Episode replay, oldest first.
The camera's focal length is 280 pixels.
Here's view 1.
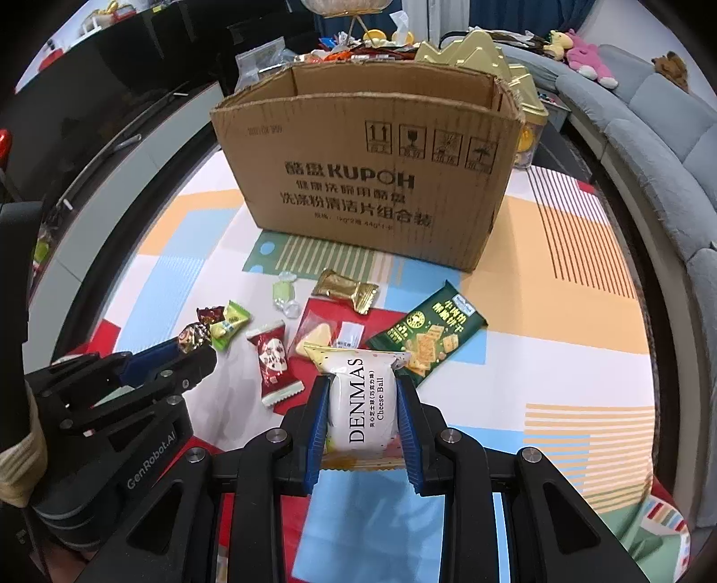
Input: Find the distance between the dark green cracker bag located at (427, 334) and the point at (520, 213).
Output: 203 mm
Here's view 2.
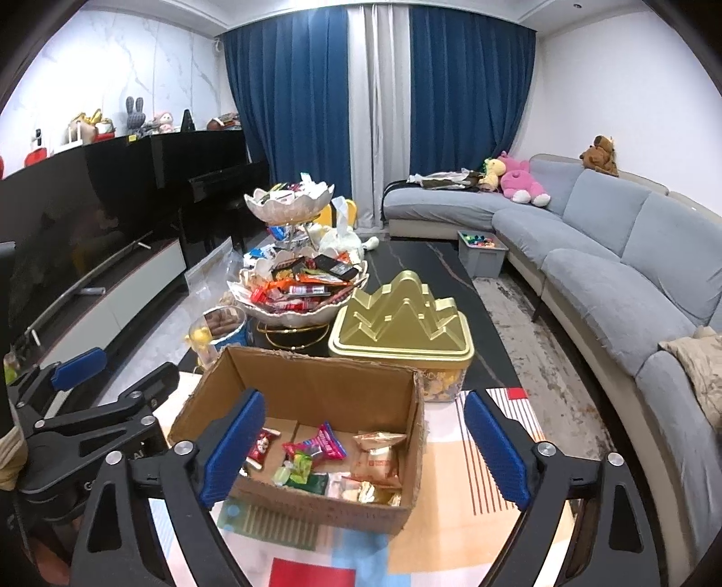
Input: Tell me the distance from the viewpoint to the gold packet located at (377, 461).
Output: 288 mm
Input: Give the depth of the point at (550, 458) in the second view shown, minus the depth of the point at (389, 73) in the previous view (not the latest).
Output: -138 mm
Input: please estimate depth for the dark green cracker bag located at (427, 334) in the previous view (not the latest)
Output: 209 mm
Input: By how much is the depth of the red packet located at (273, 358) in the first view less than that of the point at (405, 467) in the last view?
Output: 90 mm
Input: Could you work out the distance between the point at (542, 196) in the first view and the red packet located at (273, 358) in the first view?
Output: 374 mm
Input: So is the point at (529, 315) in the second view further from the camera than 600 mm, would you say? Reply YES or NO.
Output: YES
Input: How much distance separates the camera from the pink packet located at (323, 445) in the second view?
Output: 324 mm
